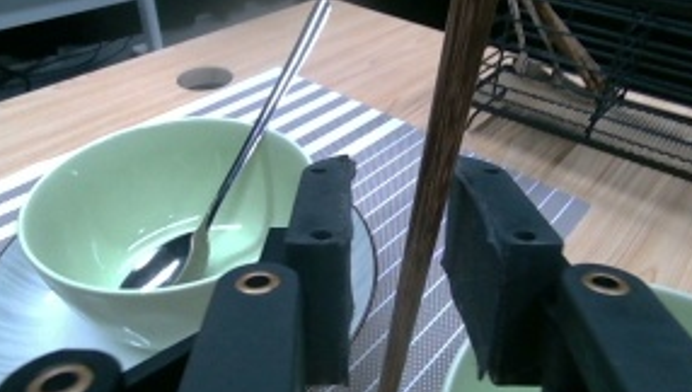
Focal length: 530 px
the spot at pixel 523,369 depth (from camera) (metres) ... 0.081
range to the spot at pixel 226,139 (metres) ... 0.289
estimated depth of the spot at pixel 398,231 (metres) ... 0.328
depth of the spot at pixel 395,180 (metres) ... 0.366
the spot at pixel 635,102 observed depth (metres) ... 0.447
the spot at pixel 185,20 depth (metres) ... 2.182
the spot at pixel 277,168 camera depth (metres) ... 0.287
